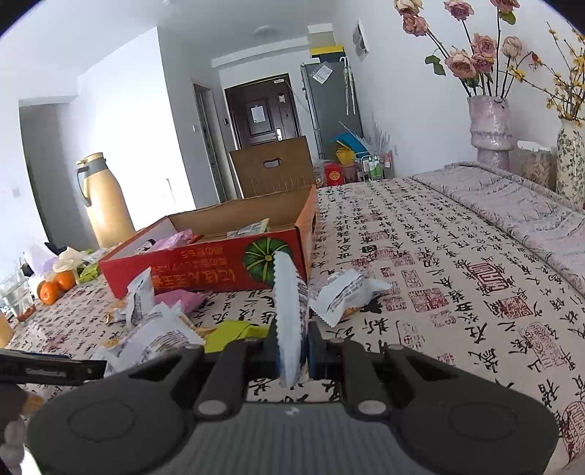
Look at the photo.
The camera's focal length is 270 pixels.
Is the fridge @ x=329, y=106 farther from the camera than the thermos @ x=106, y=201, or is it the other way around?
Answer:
the fridge
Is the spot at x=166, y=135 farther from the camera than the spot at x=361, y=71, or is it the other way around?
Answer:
the spot at x=166, y=135
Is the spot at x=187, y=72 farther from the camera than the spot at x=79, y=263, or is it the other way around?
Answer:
the spot at x=187, y=72
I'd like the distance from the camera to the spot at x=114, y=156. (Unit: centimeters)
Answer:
~258 cm
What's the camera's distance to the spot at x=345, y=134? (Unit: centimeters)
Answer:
~260 cm
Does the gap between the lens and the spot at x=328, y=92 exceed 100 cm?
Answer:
yes
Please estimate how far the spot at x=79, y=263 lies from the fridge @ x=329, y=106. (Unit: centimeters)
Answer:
~303 cm
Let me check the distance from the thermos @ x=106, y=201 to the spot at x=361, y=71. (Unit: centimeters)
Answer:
~253 cm
